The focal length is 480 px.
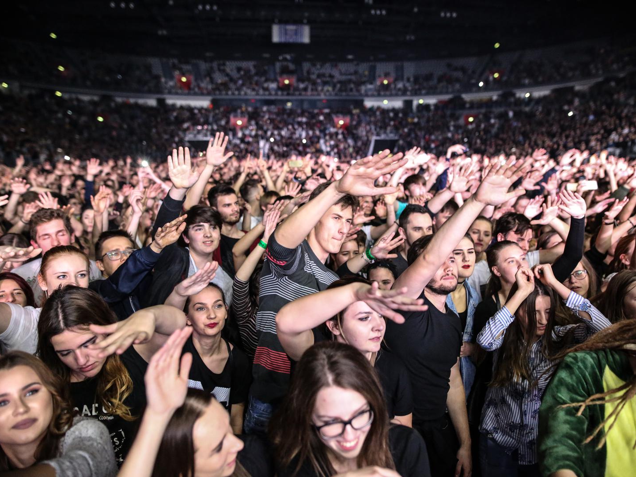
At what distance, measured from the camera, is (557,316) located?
109 inches

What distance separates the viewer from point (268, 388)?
7.47 ft

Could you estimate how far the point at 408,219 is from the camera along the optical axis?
12.4ft

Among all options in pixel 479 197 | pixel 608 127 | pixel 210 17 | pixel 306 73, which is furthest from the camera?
pixel 306 73

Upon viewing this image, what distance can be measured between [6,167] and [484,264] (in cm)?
1243

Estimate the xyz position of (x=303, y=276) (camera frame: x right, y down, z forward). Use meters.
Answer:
(-0.08, 0.20, 2.48)

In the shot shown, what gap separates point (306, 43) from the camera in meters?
32.9

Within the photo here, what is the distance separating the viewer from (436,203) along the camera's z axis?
452 centimetres

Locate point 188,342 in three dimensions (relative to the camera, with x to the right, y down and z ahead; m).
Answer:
(-0.70, 0.56, 2.61)

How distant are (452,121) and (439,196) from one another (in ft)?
92.0

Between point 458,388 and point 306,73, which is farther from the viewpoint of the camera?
point 306,73

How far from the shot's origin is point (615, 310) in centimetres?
267

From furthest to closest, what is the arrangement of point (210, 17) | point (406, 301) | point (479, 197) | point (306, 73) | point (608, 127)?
point (306, 73), point (210, 17), point (608, 127), point (479, 197), point (406, 301)

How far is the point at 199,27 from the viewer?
3132 cm

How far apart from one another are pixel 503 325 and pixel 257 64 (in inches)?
1420

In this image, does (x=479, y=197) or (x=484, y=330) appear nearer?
(x=479, y=197)

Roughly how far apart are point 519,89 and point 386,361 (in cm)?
3226

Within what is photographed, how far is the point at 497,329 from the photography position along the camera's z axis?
8.38ft

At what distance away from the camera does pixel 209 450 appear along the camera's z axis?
1526 millimetres

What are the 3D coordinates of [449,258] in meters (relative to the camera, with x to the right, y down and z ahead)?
(0.74, 0.11, 2.67)

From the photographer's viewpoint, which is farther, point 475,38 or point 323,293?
point 475,38

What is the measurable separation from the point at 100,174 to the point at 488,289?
10810mm

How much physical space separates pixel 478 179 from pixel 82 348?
6.50 metres
